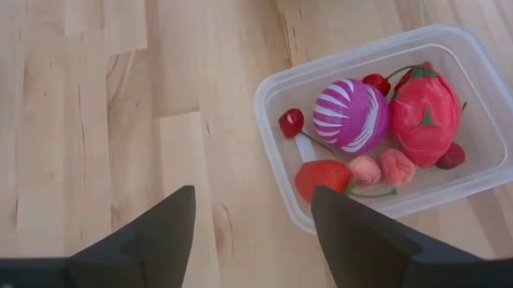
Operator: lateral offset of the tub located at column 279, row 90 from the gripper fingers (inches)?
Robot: right by 1.4 inches
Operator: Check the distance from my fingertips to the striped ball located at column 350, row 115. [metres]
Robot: 0.135 metres
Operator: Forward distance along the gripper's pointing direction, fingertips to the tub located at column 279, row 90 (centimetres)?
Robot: 17.5 centimetres
